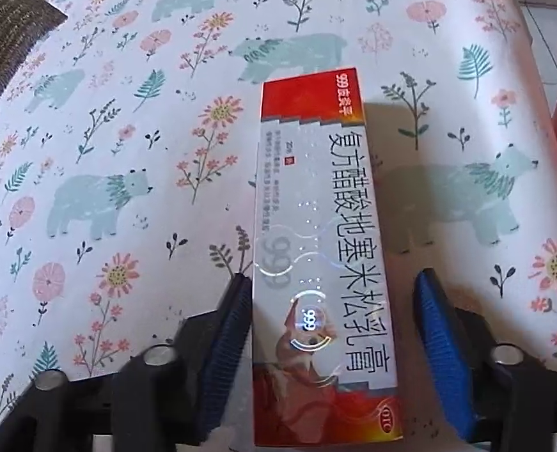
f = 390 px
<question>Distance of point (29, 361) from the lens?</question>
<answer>151 millimetres.</answer>
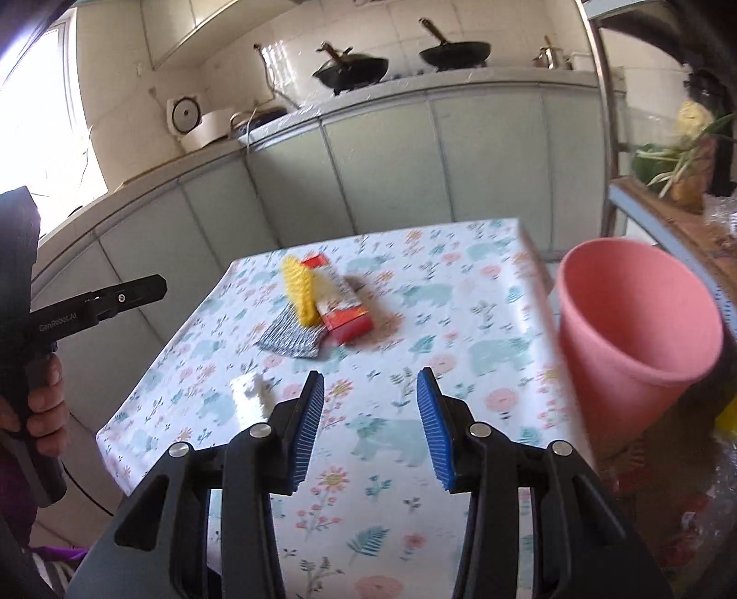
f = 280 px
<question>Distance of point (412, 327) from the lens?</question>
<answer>273 millimetres.</answer>
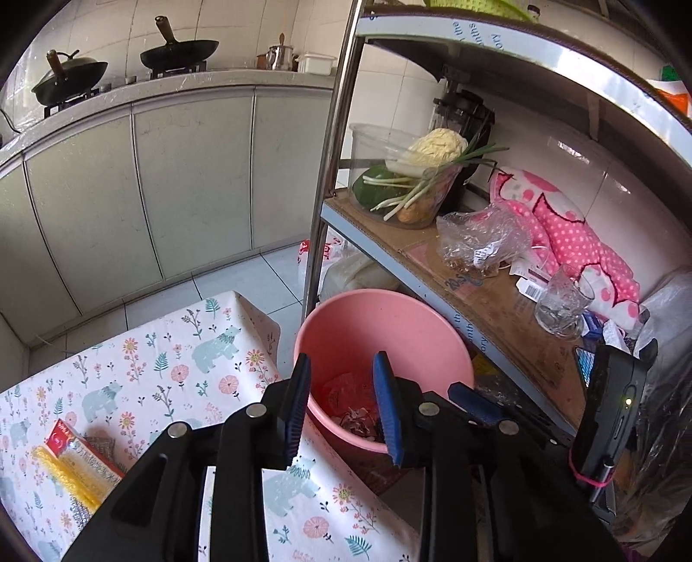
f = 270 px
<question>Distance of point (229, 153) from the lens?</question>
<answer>736 millimetres.</answer>
